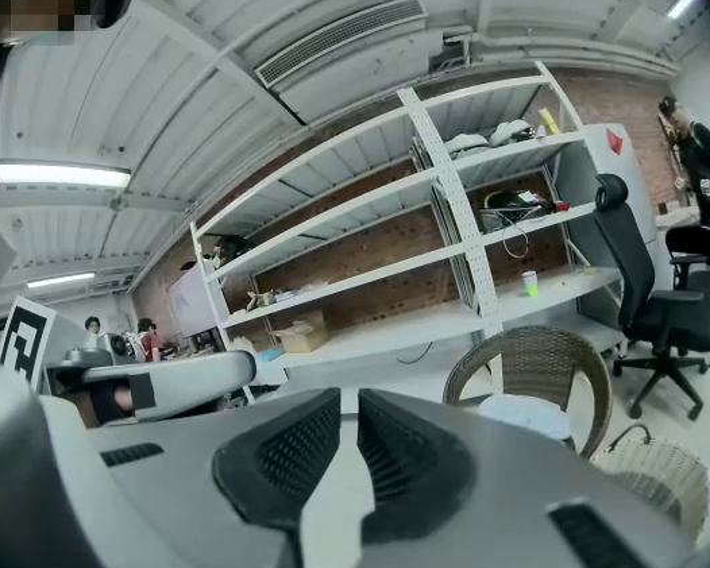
- Under 10 feet from the camera, the spot at 397,364? True or false?
- true
- More than 7.6 feet between the camera and the spot at 315,108? True or false?
- false
- Compute the depth of the spot at 177,302 in camera coordinates. A rough figure will do.
- around 7 feet
- Camera-to-spot at 400,336 range? A rough figure will do.
- around 4 feet
- Please identify which of the spot at 319,317 and the spot at 207,304 is nearest the camera.
- the spot at 319,317
